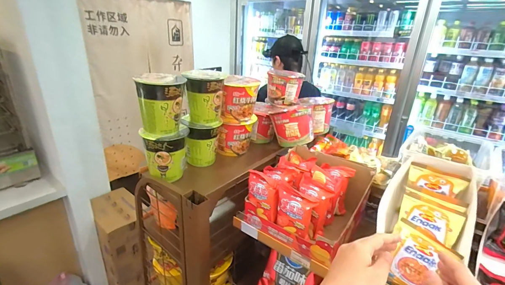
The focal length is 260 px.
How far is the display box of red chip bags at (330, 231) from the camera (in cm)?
58.0
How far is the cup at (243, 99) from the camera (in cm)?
76.3
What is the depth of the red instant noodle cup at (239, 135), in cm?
80.6
